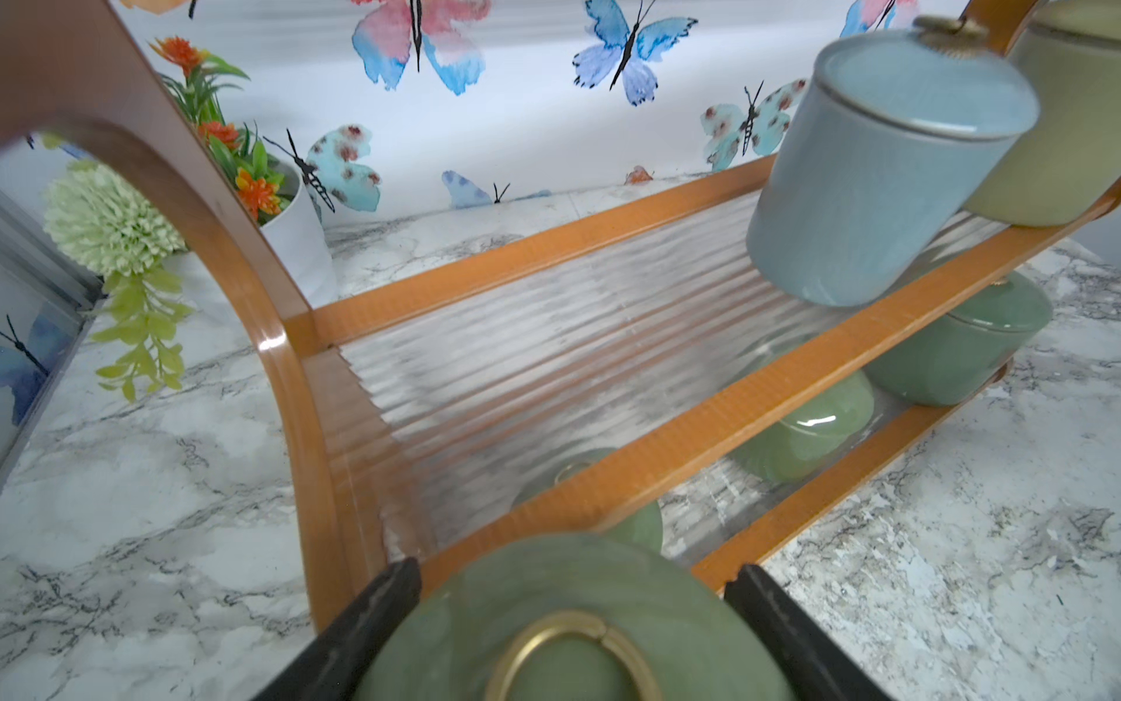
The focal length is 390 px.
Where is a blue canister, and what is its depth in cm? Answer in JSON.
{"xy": [916, 108], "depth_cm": 13.7}
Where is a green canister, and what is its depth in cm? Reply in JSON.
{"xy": [940, 366], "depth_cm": 27.9}
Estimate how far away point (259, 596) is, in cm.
25.6
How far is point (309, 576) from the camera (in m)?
0.11
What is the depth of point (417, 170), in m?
0.45
